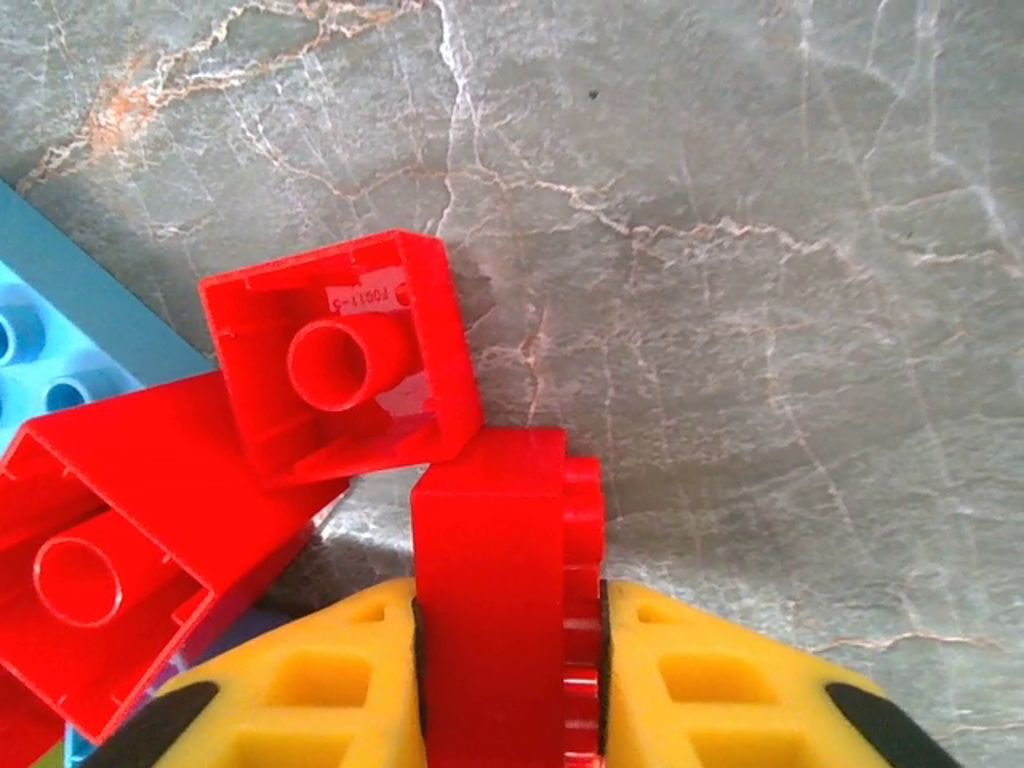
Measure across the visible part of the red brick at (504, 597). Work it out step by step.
Physical span ~ 2.4 cm
Edges: (418, 597), (599, 597)
Span in pixels = 599 - 418 = 181 px
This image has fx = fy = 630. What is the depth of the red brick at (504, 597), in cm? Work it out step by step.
Depth = focal length * physical span / span in pixels = 630 * 2.4 / 181 = 8.4 cm
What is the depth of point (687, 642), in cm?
7.1
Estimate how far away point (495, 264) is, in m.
0.105
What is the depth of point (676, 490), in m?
0.106
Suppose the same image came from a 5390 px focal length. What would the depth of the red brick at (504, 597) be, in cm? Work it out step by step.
Depth = focal length * physical span / span in pixels = 5390 * 2.4 / 181 = 71.5 cm
